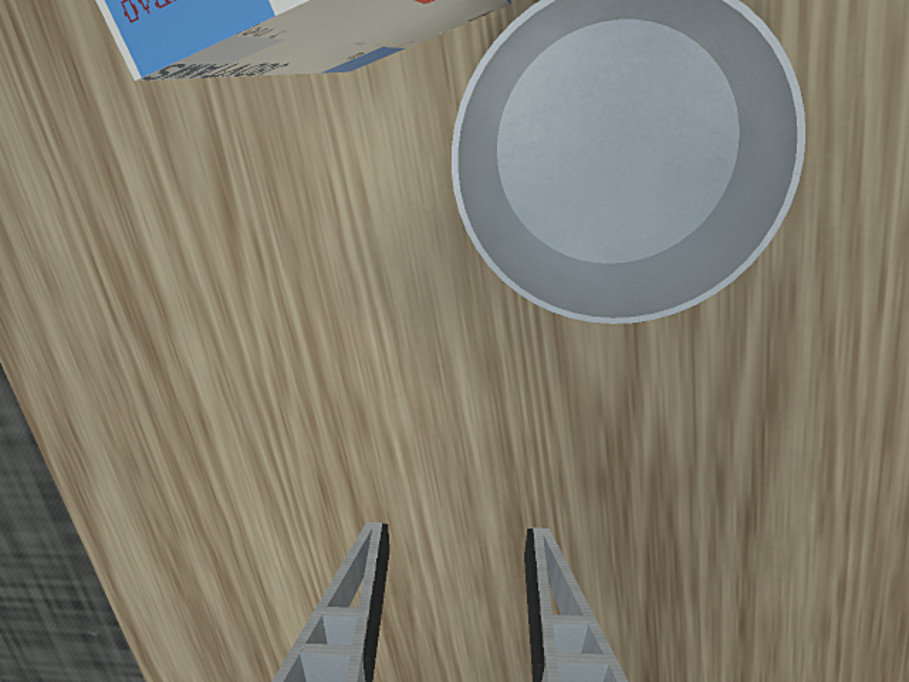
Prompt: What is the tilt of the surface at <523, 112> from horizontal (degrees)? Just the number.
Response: 0

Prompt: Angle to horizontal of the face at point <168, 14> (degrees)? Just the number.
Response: 0

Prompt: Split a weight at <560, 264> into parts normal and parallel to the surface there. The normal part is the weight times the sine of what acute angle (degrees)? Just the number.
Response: 19

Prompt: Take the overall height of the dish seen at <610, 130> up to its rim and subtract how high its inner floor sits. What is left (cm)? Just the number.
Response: 2.6

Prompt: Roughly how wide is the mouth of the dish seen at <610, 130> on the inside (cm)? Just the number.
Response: 7.0

